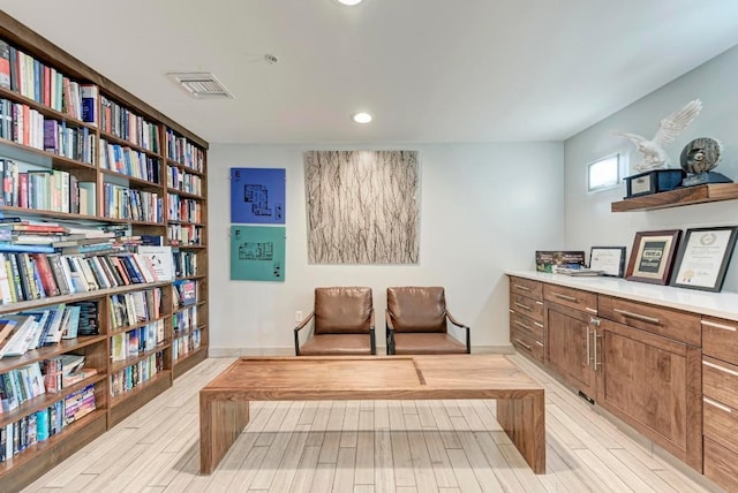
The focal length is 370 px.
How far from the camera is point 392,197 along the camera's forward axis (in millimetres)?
4039

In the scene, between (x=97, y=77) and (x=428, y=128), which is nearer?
(x=97, y=77)

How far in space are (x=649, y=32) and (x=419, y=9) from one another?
1.32 metres

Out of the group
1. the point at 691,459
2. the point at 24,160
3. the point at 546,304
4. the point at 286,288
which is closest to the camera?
the point at 691,459

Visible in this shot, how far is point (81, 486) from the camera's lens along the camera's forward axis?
188cm

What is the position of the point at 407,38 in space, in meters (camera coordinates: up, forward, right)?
(1.16, 2.04, 0.22)

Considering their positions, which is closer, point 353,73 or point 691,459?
point 691,459

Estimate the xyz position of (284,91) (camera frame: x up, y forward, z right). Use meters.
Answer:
(1.15, 2.71, -0.63)

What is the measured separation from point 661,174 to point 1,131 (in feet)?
12.9

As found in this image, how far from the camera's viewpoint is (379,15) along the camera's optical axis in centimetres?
184

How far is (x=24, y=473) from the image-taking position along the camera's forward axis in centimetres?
186

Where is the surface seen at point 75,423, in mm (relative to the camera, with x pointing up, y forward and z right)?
(-1086, 2240, -1800)

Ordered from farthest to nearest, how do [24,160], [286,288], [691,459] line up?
1. [286,288]
2. [24,160]
3. [691,459]

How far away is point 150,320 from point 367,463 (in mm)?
2060

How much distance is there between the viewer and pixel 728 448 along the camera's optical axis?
64.4 inches

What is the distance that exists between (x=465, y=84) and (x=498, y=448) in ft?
7.94

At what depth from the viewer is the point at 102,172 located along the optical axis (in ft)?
8.20

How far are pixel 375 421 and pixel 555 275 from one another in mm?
2114

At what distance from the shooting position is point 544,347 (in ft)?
10.8

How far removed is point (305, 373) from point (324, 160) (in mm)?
2471

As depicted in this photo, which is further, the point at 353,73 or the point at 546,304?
the point at 546,304

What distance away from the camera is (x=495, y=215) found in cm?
411

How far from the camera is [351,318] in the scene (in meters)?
3.72
